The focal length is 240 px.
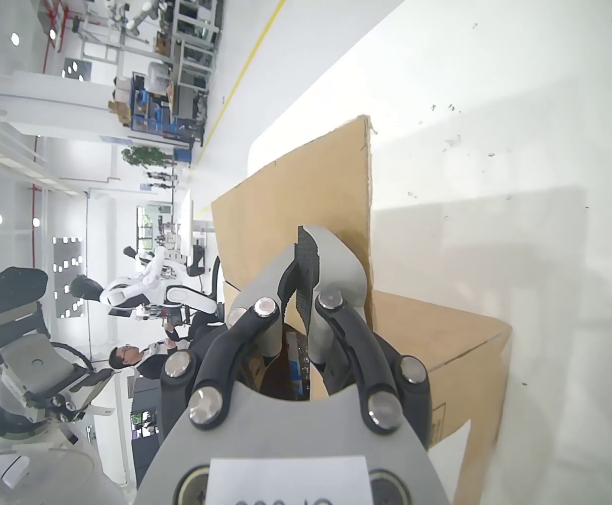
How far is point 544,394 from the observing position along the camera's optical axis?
166 millimetres

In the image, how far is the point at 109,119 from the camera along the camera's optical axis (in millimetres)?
4082

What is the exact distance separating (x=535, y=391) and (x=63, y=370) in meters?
0.399

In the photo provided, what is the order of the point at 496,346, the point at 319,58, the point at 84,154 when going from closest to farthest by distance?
the point at 496,346 → the point at 319,58 → the point at 84,154

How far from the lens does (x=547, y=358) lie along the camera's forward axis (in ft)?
0.541

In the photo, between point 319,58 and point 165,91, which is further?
point 165,91

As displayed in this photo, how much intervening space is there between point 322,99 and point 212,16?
4.629m

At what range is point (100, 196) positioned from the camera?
5400mm

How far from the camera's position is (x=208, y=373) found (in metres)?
0.062

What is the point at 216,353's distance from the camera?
0.067 meters

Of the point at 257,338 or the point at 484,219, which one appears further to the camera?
the point at 484,219

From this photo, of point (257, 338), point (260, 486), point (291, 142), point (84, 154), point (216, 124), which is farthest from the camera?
point (84, 154)

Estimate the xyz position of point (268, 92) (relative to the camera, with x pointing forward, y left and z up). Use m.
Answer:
(2.020, 0.341, 1.414)

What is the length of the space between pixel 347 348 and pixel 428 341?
0.369 ft

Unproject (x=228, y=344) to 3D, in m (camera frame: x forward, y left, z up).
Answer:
(0.070, 0.023, -0.027)

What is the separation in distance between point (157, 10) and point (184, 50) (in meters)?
0.715

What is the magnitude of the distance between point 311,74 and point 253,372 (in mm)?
1838

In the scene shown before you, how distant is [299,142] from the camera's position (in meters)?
0.469

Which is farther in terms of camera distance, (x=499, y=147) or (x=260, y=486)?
(x=499, y=147)

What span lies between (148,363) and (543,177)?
2.432 m

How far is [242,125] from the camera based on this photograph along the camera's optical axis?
2546mm

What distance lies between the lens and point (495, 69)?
0.182m

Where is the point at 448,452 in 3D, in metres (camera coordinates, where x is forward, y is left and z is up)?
(0.148, -0.093, -0.130)
